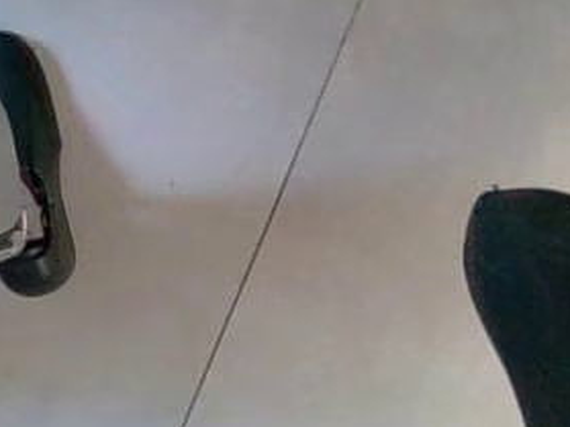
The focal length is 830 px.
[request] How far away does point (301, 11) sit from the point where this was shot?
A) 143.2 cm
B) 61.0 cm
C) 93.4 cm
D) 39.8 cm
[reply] B
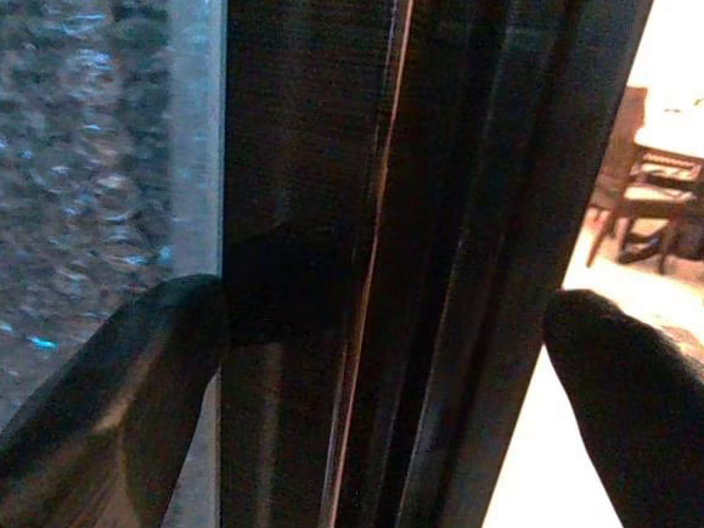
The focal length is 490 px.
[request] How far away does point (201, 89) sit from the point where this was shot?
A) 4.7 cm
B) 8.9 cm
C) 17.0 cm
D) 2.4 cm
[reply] B
